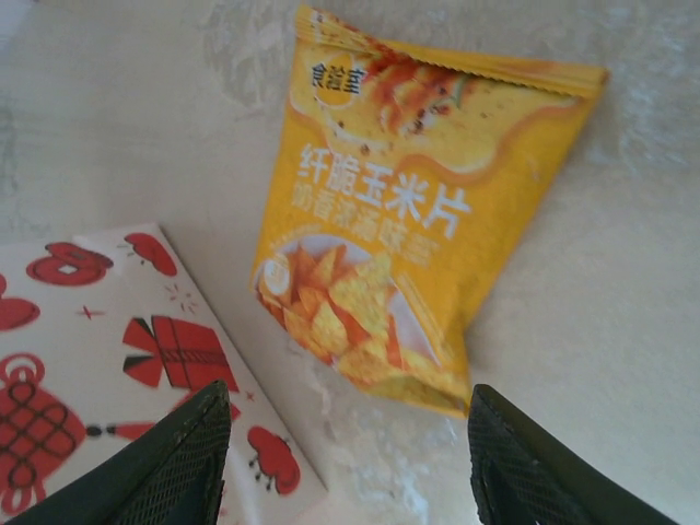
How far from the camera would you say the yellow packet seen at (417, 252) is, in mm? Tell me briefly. The yellow packet seen at (417, 252) lies at roughly 156 mm from the camera.
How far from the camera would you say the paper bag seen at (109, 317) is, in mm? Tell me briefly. The paper bag seen at (109, 317) lies at roughly 216 mm from the camera.
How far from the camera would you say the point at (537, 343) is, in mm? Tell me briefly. The point at (537, 343) lies at roughly 160 mm from the camera.
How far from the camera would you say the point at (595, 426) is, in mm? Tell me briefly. The point at (595, 426) lies at roughly 151 mm from the camera.
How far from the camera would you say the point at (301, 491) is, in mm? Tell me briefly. The point at (301, 491) lies at roughly 222 mm from the camera.
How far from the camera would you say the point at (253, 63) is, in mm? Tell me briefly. The point at (253, 63) lies at roughly 232 mm from the camera.
